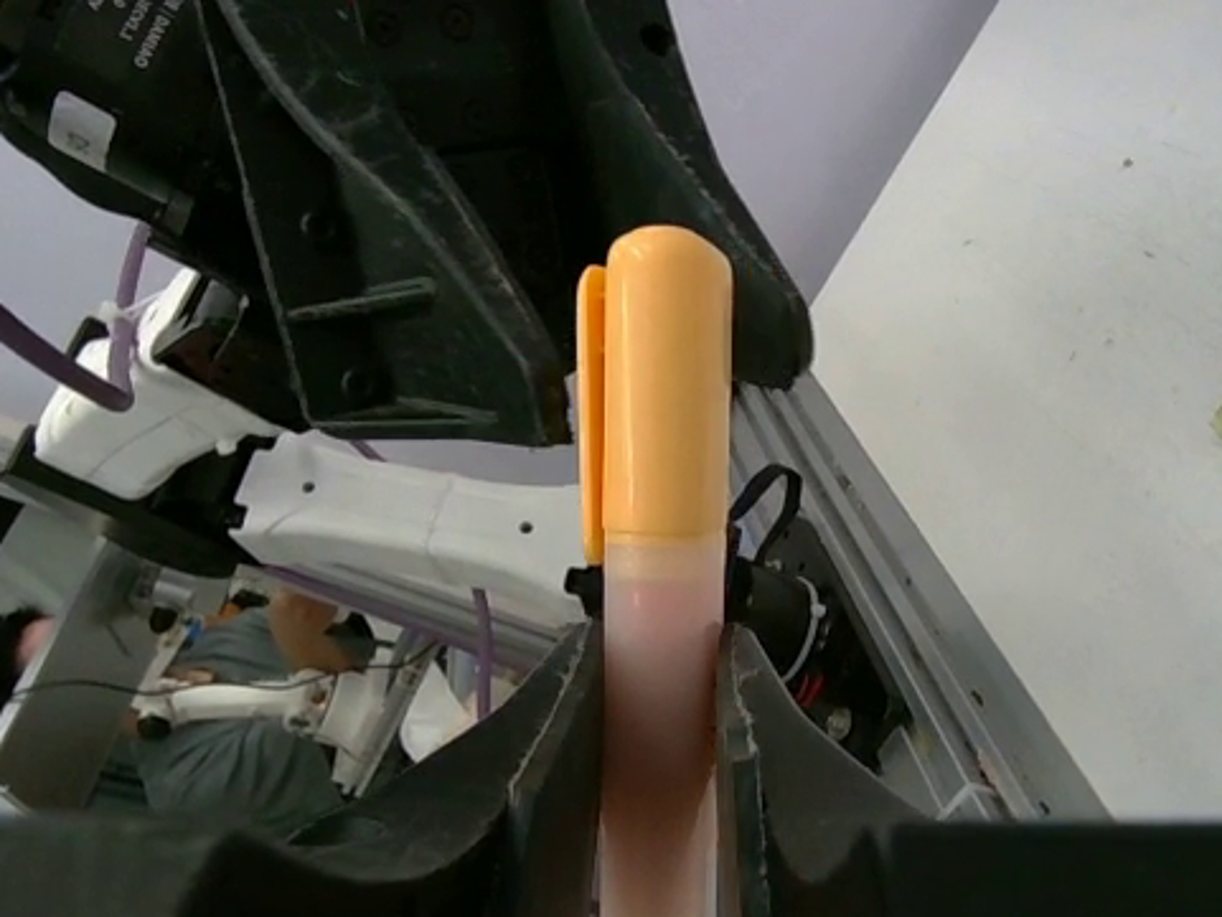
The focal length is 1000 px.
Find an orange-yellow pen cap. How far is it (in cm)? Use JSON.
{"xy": [669, 283], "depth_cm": 12.6}
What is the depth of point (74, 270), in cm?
66.9
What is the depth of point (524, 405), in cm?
14.1
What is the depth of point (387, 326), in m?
0.185
